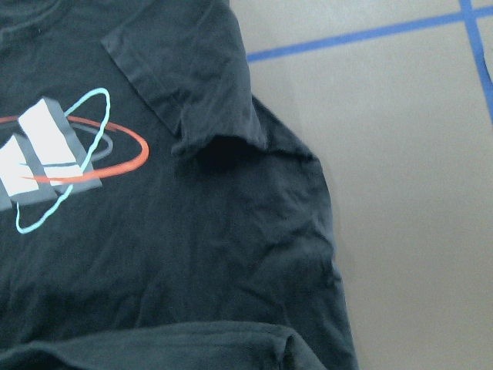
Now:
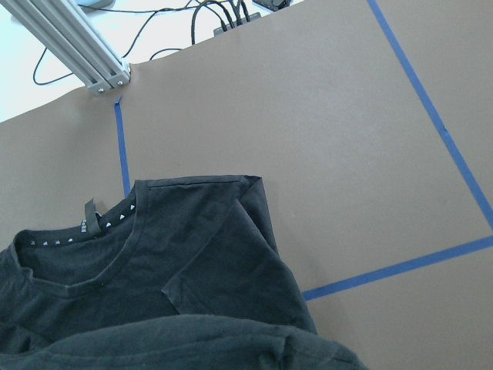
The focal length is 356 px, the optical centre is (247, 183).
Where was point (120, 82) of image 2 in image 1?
out of view
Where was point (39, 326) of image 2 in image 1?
out of view
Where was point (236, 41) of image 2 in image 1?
out of view
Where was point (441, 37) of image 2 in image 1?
out of view
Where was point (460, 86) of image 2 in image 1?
out of view
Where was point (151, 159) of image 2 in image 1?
out of view
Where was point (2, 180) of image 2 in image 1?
out of view
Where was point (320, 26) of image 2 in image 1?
out of view
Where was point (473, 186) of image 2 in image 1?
out of view
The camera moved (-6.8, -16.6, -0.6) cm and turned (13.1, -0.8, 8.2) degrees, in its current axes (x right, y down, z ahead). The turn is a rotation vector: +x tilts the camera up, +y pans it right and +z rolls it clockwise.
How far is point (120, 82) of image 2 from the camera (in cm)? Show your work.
In image 1: out of view, so can't triangulate
Estimated depth ≈ 54.6 cm
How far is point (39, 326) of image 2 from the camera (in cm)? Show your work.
In image 1: out of view, so can't triangulate
Estimated depth ≈ 43.9 cm
